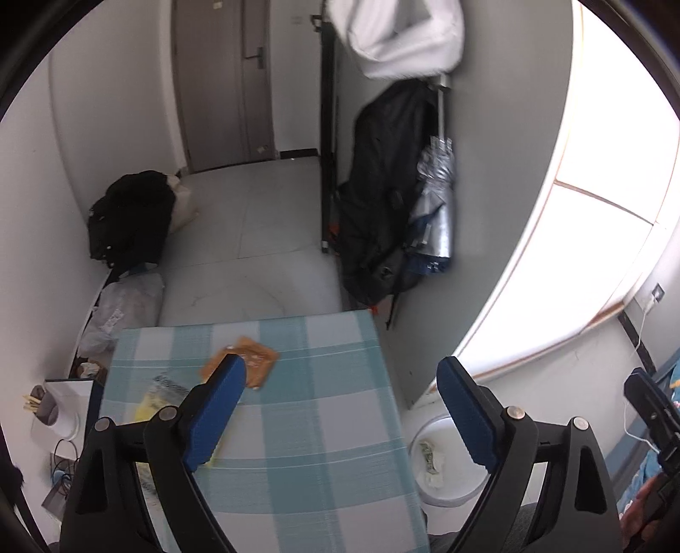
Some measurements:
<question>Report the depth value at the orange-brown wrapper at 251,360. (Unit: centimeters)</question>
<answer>34.0 centimeters</answer>
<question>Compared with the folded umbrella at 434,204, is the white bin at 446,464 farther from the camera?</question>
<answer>yes</answer>
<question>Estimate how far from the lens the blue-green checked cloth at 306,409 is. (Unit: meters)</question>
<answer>0.301 meters</answer>
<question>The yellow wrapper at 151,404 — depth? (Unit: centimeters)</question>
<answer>25.8 centimeters</answer>
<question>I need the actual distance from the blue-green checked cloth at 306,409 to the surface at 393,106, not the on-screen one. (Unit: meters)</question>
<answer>0.458 meters</answer>
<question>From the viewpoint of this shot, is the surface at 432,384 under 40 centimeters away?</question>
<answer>no</answer>
